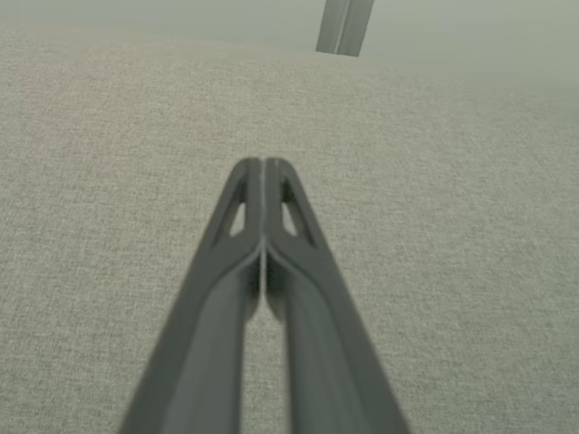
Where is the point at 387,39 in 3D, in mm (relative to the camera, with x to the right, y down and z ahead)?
(169, -303, 813)

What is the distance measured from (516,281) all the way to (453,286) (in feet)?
0.13

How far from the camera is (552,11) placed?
79.9 centimetres

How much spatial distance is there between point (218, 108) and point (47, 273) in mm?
184

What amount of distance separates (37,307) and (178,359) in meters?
0.19

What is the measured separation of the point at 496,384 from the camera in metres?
0.24

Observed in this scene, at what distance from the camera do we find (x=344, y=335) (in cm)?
6.9

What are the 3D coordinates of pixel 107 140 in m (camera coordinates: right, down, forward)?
(-0.121, -0.051, 0.311)

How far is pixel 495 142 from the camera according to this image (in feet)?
1.29

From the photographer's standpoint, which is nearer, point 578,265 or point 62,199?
point 62,199

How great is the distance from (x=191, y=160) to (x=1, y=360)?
0.512 ft

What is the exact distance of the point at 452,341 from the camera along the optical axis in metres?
0.25

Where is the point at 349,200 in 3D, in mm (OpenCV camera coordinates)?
(37, -11, 308)

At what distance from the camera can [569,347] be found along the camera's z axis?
263 mm

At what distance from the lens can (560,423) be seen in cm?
23.8

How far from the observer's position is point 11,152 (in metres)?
0.29

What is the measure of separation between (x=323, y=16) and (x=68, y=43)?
475 millimetres

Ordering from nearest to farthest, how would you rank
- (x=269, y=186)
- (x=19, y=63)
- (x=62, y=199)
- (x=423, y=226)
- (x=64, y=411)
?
1. (x=269, y=186)
2. (x=64, y=411)
3. (x=62, y=199)
4. (x=423, y=226)
5. (x=19, y=63)

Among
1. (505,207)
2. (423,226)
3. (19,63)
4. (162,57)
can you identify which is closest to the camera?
(423,226)

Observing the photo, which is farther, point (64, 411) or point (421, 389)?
point (421, 389)

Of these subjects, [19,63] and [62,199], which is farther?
[19,63]

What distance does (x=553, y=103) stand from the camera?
0.49 m

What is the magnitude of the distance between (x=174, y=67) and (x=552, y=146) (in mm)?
322
